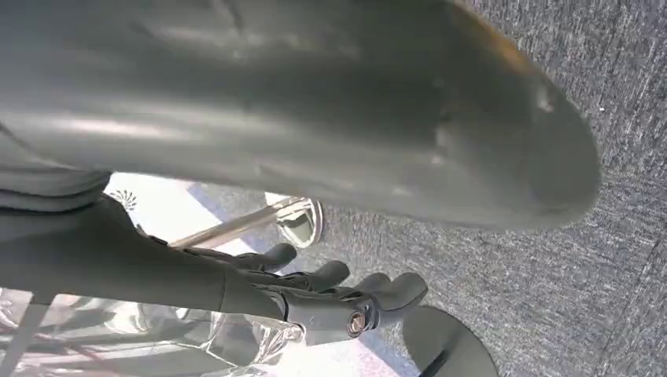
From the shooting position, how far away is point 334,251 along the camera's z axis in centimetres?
124.5

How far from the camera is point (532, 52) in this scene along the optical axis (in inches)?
21.96
